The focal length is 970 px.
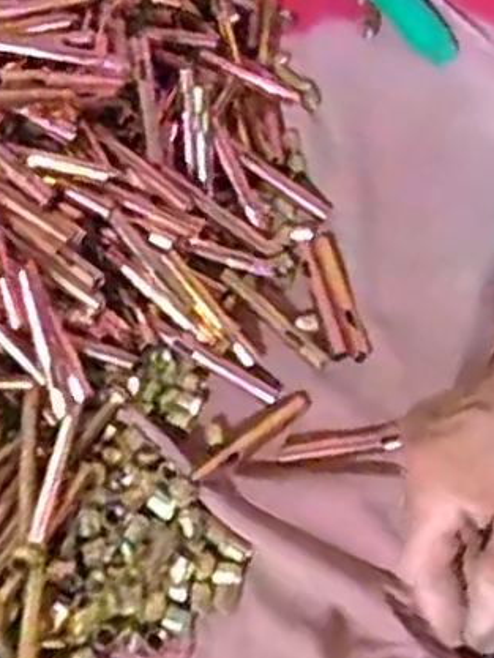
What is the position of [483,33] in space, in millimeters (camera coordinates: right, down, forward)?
(173, -215, 688)

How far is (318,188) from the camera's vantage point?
2.090ft

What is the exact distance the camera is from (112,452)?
1.807ft

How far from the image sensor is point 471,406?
380 mm

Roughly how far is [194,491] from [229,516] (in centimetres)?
2.2

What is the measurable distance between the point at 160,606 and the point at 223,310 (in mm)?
168

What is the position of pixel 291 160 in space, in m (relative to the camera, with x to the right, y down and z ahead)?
(0.030, -0.116, 0.655)

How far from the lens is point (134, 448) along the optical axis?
54.3cm

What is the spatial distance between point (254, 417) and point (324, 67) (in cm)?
28.0

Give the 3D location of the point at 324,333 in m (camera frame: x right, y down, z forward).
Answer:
(0.046, 0.001, 0.583)

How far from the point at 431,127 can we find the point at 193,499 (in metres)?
0.319

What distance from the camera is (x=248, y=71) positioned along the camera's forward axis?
66.4 cm

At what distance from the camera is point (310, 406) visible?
0.562 metres

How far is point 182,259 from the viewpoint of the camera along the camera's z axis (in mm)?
587

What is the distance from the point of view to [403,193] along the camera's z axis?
65.2 cm

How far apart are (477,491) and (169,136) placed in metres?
0.334

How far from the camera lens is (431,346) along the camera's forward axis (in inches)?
23.13
